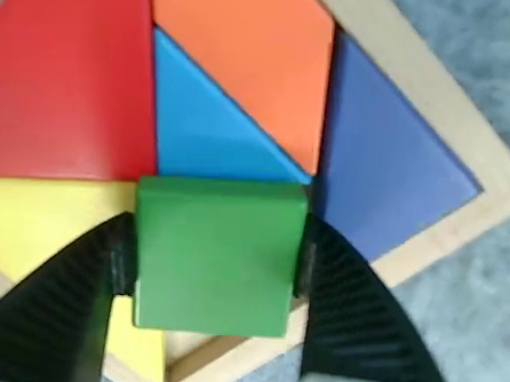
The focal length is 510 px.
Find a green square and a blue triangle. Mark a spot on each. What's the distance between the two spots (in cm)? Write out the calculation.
Green square: pixel (220, 254), depth ~ 11.3 cm
Blue triangle: pixel (200, 128), depth ~ 11.2 cm
Gap across the image ~ 2.8 cm
Depth gap = 11.3 - 11.2 = 0.1 cm
Straight-line distance = sqrt(gap across the image**2 + depth gap**2) = sqrt(2.8**2 + 0.1**2) = 2.8 cm
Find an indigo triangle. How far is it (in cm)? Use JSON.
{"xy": [384, 158], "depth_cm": 11.4}
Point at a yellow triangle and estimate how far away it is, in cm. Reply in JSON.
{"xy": [20, 225], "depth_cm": 12.8}
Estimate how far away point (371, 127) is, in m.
0.111
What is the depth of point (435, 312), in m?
0.143
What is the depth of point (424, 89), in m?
0.107
